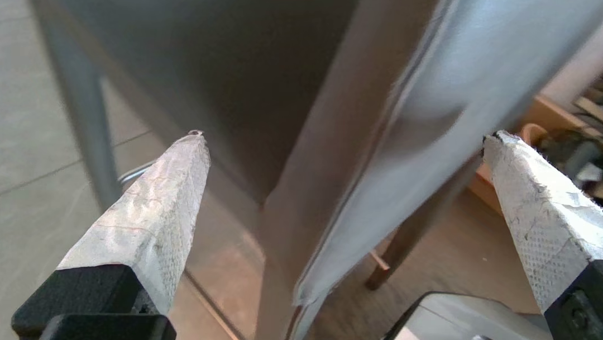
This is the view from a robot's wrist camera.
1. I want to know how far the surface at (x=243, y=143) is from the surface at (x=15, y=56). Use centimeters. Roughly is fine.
Around 113 cm.
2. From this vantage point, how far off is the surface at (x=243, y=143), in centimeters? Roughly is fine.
Its depth is about 24 cm.
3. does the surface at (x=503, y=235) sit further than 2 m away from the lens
No
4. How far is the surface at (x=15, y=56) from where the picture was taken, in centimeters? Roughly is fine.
Roughly 103 cm from the viewpoint.
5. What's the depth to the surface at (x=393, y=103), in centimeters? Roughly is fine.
Approximately 12 cm.
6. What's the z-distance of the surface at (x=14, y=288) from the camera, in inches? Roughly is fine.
It's 26 in away.
